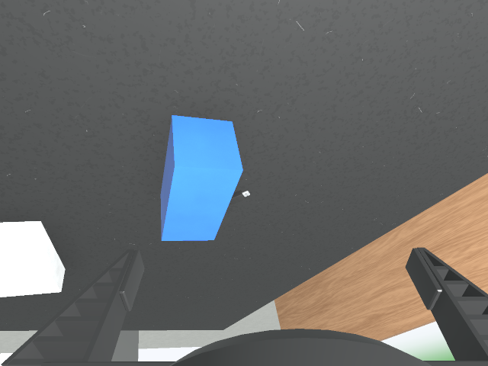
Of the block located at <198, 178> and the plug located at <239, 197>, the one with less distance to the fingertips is the block.
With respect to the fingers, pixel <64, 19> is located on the left.
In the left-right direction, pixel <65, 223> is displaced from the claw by twenty-one centimetres left.
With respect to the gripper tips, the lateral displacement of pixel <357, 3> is seven centimetres right.
